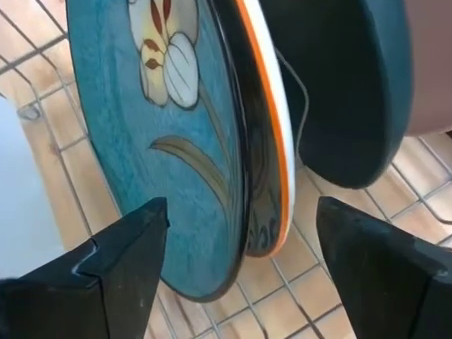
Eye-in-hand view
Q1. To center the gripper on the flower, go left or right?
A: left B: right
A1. A

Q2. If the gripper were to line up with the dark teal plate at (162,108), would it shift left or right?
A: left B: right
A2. A

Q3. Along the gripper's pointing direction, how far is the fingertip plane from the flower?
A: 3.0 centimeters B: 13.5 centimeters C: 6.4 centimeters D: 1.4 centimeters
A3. C

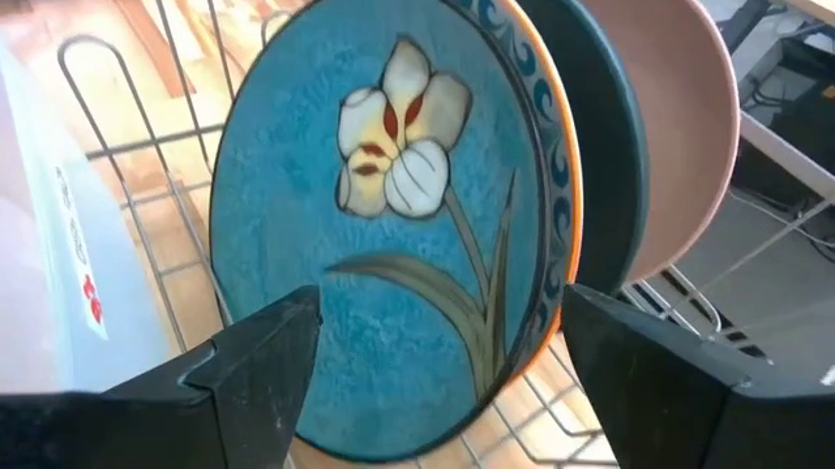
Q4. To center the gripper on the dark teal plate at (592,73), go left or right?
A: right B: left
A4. A

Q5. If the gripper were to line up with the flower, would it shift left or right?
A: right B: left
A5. B

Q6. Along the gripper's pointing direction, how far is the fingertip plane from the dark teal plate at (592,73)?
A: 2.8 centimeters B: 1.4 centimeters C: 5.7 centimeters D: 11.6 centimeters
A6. C

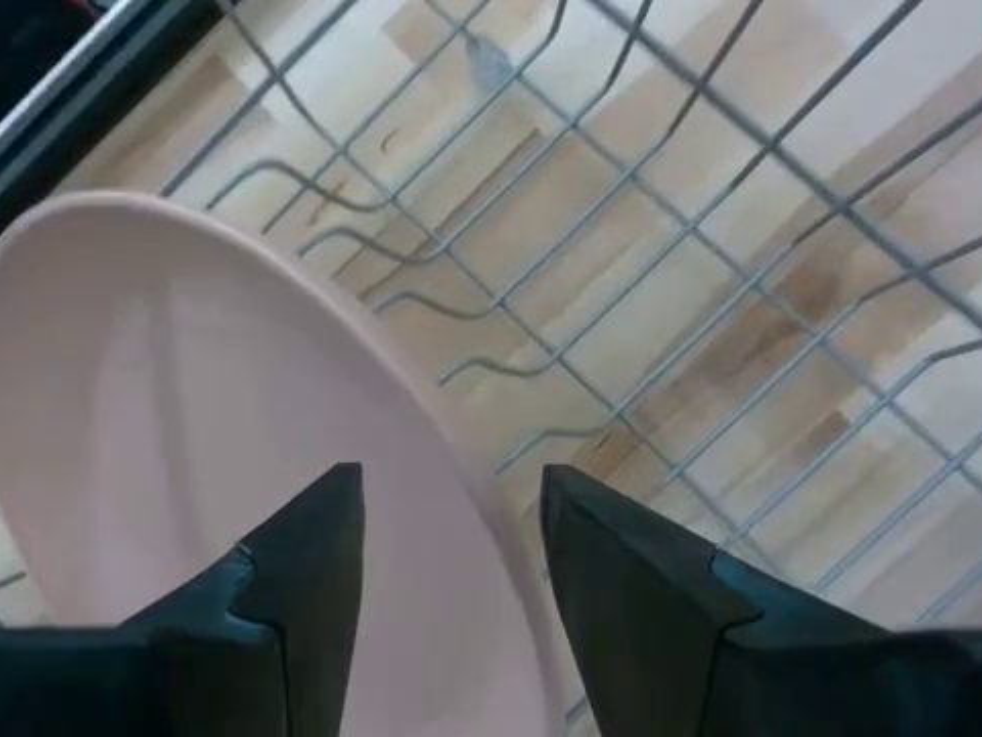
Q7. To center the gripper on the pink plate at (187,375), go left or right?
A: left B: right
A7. A

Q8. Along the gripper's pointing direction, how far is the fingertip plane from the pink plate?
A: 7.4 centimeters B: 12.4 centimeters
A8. A

